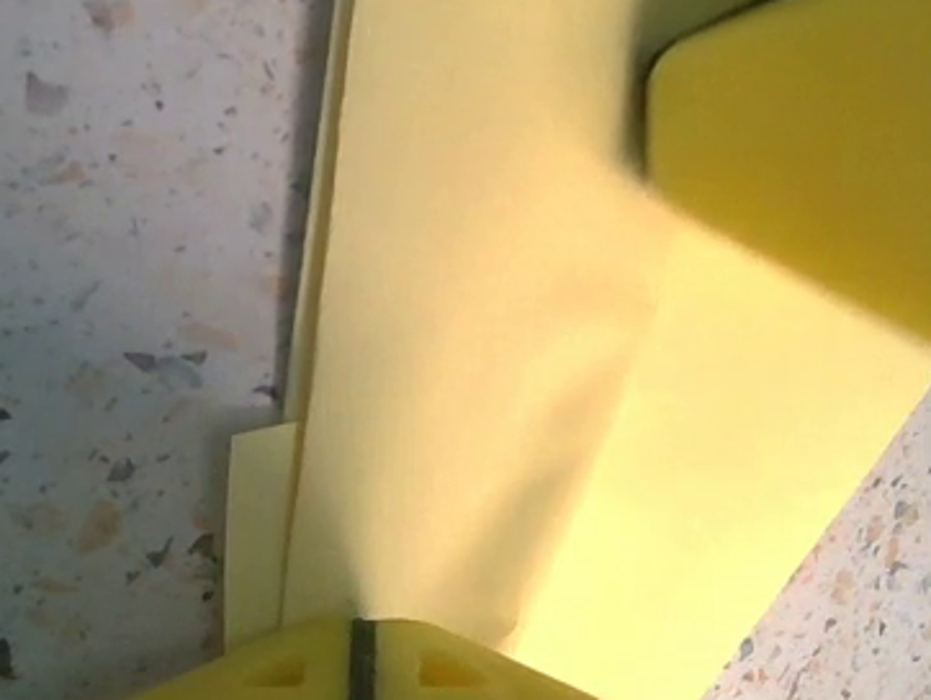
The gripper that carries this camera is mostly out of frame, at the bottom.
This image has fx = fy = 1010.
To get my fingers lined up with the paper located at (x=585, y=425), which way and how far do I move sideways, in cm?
right 2 cm
